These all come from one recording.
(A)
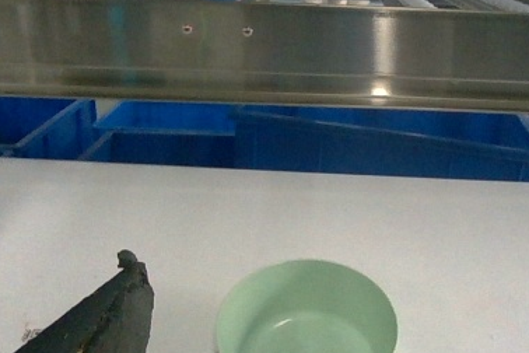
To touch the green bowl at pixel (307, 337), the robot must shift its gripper 3.3 centimetres left, 25.0 centimetres down and 21.2 centimetres forward.
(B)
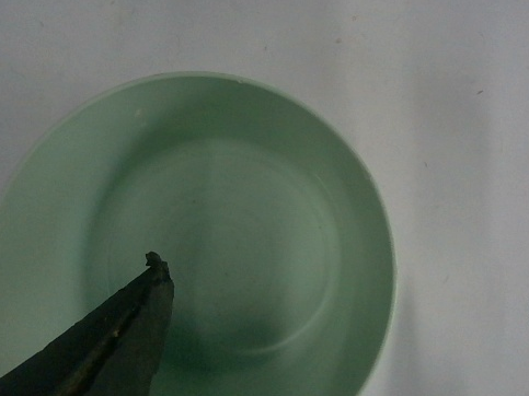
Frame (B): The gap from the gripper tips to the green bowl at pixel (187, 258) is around 8.6 centimetres.
